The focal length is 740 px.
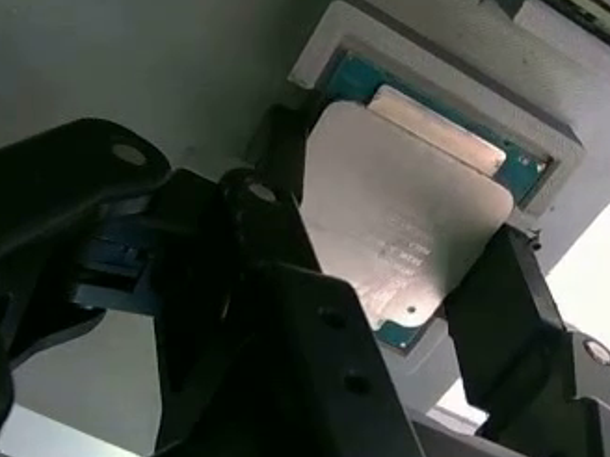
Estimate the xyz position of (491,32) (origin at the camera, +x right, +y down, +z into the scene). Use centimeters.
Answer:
(3.6, -3.8, 14.2)

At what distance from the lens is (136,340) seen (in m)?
0.183

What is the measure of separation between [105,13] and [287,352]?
94 mm

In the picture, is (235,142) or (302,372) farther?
(235,142)

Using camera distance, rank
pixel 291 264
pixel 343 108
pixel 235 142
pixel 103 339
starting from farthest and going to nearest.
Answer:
pixel 103 339 > pixel 235 142 > pixel 343 108 > pixel 291 264

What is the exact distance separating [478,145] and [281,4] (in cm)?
4.6

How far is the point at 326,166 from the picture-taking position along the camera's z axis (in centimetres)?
13.8

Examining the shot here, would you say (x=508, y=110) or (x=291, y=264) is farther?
(x=508, y=110)

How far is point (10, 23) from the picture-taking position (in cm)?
14.7

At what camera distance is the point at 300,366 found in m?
0.077

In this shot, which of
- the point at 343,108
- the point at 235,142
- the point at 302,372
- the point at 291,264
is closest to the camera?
the point at 302,372

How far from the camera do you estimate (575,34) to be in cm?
11.9

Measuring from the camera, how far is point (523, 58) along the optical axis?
14.3 cm

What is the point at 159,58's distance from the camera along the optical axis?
0.488 ft

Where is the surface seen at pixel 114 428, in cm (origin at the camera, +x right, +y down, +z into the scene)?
(-5.1, 5.3, 19.8)

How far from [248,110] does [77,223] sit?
65mm

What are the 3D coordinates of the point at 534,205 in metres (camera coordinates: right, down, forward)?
(0.046, -0.005, 0.145)

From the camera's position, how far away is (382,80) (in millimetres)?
136

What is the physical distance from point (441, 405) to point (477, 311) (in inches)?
2.35

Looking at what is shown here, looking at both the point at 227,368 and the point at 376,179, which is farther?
the point at 376,179

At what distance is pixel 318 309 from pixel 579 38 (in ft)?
0.221

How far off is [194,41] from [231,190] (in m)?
0.050

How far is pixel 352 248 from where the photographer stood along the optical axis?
14.6 cm
